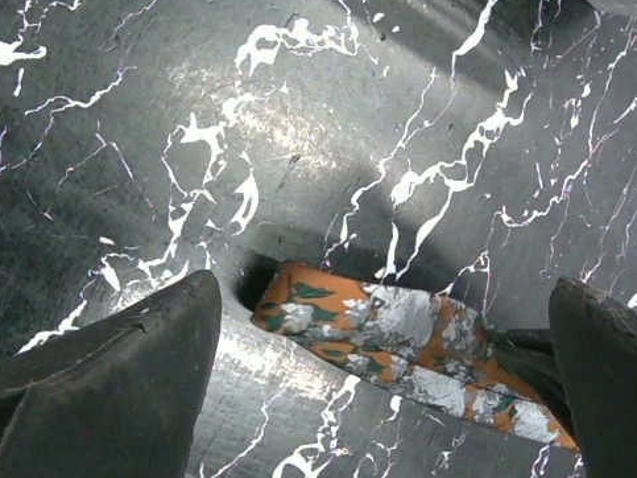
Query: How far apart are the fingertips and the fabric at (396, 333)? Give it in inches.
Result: 5.6
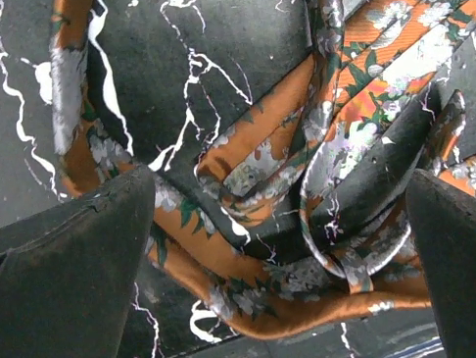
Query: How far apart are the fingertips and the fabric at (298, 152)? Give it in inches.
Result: 1.6
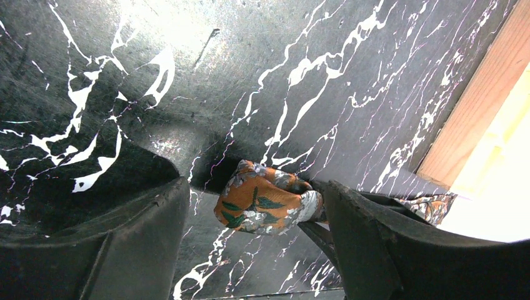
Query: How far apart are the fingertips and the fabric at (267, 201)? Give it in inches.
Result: 0.6
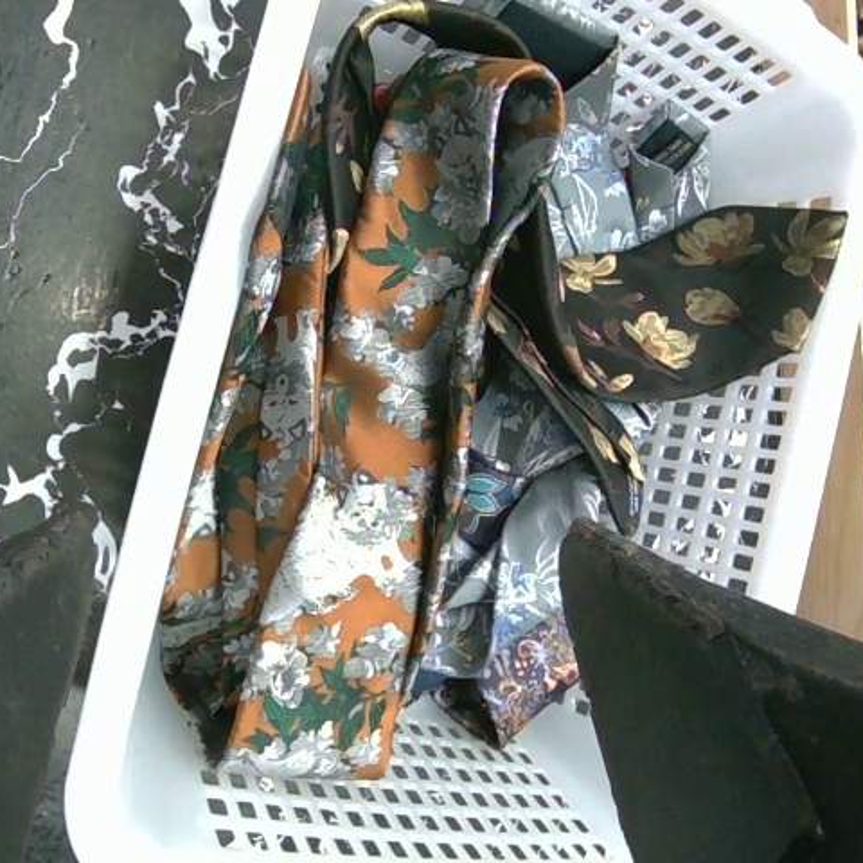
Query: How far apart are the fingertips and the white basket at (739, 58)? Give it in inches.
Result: 11.1
